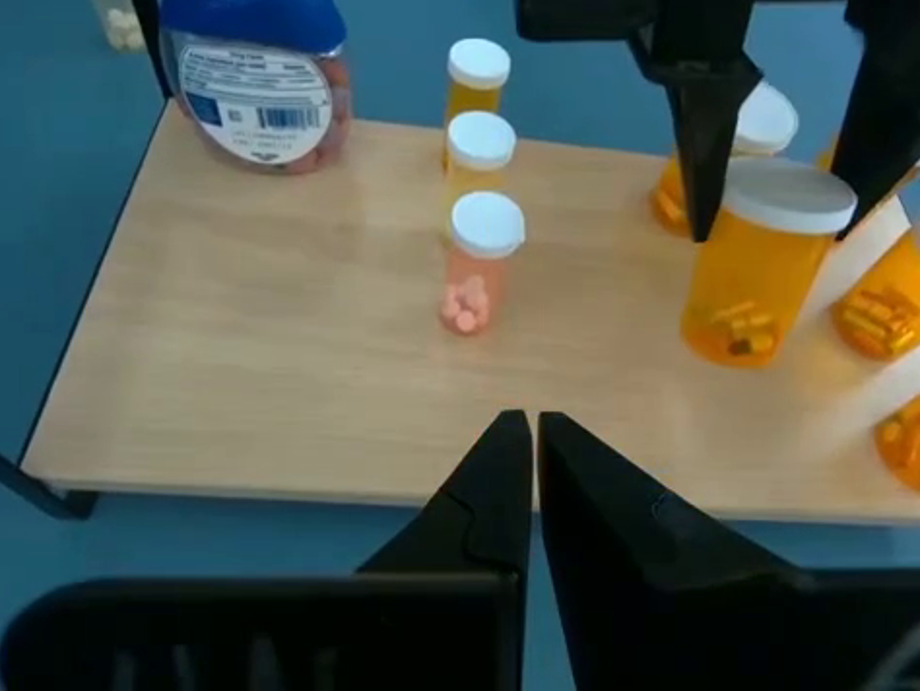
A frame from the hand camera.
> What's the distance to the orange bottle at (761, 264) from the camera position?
20.9 centimetres.
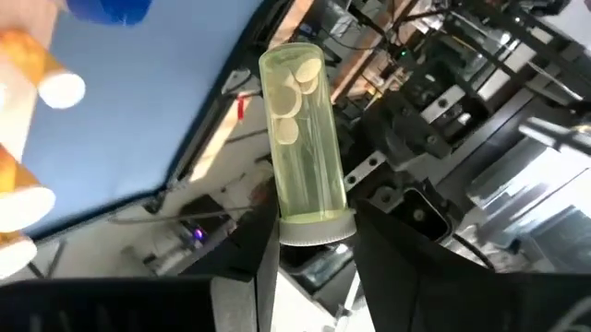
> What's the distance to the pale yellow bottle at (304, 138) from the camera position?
9.6 centimetres.
